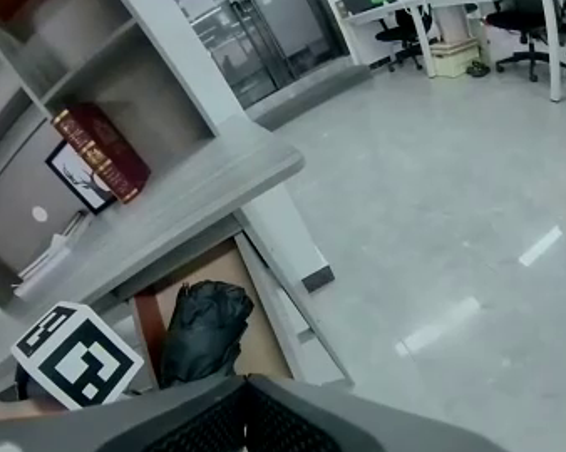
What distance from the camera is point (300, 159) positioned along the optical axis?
0.249 metres

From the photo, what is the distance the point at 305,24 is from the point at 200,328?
3.847 m

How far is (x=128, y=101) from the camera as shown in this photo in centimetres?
52.8

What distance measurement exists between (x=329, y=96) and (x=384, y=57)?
1.080 m

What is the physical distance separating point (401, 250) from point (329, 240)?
0.347 m

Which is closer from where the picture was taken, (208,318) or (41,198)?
(208,318)

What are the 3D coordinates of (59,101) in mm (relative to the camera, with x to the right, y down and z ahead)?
(-482, -298, 412)

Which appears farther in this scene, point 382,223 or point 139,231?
point 382,223

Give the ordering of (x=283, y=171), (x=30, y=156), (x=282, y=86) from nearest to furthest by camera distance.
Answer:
(x=283, y=171) < (x=30, y=156) < (x=282, y=86)

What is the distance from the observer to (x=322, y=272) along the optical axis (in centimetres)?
100.5

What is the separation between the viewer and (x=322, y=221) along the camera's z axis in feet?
4.481

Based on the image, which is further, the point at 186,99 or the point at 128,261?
the point at 186,99

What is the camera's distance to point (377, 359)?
0.729 m

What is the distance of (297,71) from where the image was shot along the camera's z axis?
10.483ft

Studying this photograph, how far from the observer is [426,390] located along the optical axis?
60.0 cm

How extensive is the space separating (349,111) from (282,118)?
959 mm

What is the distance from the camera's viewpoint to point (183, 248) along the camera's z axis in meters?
0.311

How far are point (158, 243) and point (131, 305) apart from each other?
0.149 meters

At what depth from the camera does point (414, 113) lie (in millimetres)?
1865

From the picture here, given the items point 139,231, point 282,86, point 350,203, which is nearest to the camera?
point 139,231

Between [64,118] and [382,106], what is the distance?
244.2 centimetres

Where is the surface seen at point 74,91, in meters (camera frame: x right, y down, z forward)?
(-0.464, -0.330, 0.438)

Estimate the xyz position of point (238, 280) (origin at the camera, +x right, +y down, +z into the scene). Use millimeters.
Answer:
(-63, 77, 350)
